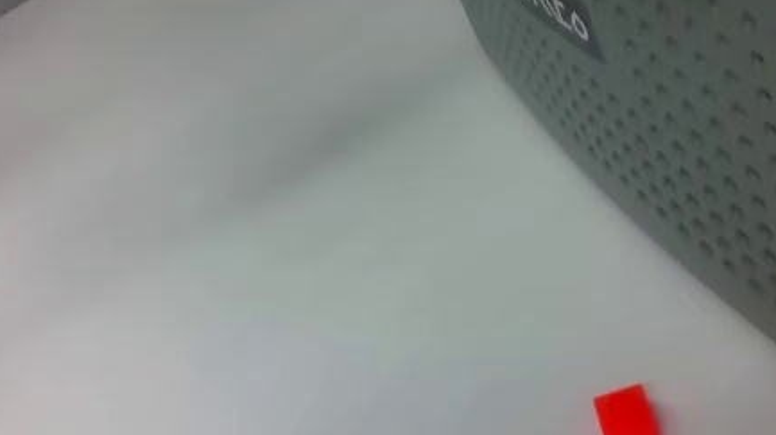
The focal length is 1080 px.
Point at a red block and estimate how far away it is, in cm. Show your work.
Pixel: (628, 419)
Opposite edges: (599, 428), (657, 411)
Apparent size = sqrt((657 - 599)^2 + (428 - 411)^2) = 60 px
Physical size: about 1.8 cm
Distance = focal length * physical size / apparent size = 1080 * 1.8 / 60 = 32.4 cm
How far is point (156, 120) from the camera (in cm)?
55.9
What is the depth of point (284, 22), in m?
0.571
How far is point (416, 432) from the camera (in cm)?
36.2
